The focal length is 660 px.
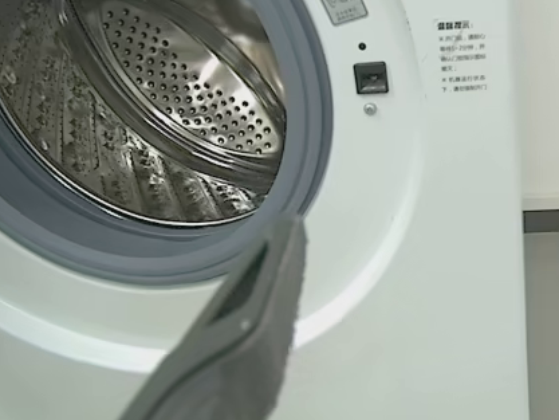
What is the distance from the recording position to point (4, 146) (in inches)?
25.33

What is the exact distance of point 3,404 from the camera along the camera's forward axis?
71.6cm

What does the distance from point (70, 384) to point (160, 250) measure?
0.554 ft

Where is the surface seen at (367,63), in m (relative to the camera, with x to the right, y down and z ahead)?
(0.059, -0.100, 0.452)

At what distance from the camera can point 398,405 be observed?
579mm

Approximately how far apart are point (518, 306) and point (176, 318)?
0.30 metres

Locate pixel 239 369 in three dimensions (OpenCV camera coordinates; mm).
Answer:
(-5, 20, 87)

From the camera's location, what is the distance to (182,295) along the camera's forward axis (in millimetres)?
605

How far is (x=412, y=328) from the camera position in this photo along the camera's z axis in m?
0.53

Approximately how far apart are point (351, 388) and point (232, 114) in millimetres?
463

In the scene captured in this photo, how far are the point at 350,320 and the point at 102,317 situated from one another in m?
0.23

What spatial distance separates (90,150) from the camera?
2.358 ft

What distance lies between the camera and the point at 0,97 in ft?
2.14

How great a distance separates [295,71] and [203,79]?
0.47 meters

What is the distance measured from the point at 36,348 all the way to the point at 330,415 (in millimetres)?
273

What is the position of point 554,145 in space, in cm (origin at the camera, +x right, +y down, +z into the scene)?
(44.5, -10.6, 102.8)

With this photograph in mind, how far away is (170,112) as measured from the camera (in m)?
0.96

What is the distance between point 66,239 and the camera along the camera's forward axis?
62.2cm
